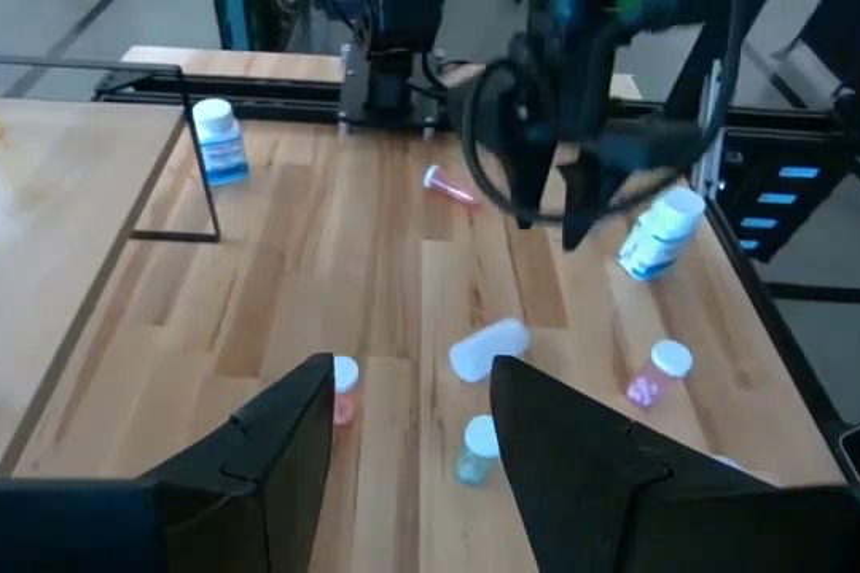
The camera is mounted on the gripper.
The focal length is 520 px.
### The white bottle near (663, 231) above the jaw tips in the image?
yes

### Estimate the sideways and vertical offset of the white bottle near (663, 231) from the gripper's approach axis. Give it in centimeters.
24cm to the right, 5cm down

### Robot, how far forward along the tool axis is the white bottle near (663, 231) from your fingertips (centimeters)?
35cm

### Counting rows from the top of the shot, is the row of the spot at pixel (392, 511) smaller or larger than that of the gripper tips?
larger

